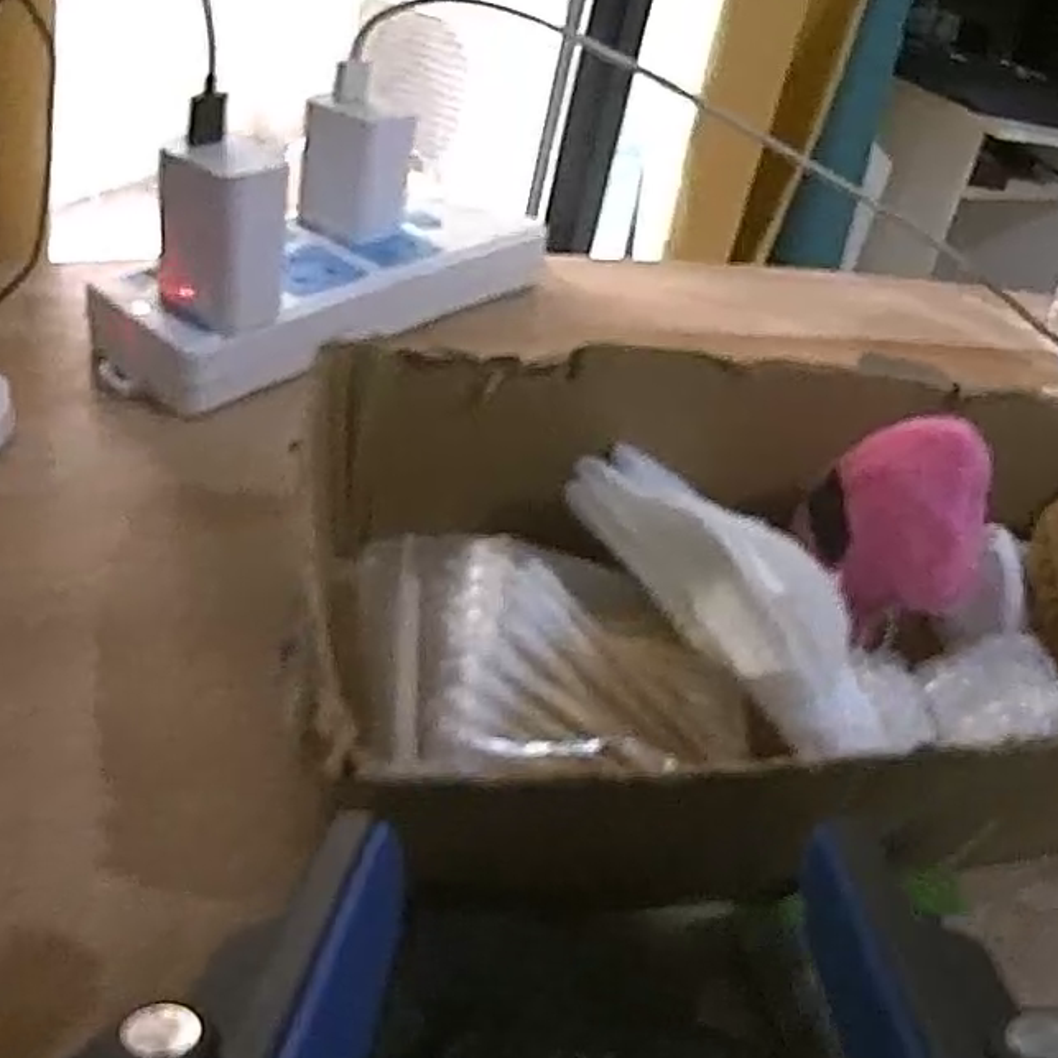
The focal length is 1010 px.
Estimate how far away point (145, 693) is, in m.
0.23
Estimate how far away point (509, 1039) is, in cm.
17.0
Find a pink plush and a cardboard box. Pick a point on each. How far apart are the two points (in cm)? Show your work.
Pink plush: at (895, 520), depth: about 24.5 cm
Cardboard box: at (430, 438), depth: about 25.4 cm
Difference across the image: about 11.9 cm
Depth difference = 25.4 - 24.5 = 0.9 cm
Straight-line distance = sqrt(difference across the image^2 + depth difference^2) = sqrt(11.9^2 + 0.9^2) = 11.9 cm
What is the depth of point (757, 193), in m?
1.03
